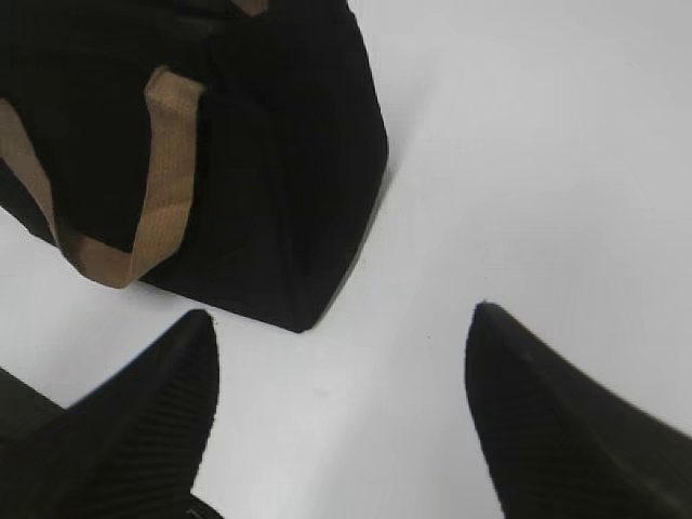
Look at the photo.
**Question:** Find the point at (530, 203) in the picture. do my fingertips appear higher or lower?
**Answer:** Lower.

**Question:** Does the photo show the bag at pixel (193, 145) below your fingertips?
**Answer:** No.

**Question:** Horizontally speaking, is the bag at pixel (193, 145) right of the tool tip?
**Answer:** No.

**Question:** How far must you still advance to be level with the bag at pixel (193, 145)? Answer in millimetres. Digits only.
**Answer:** 134

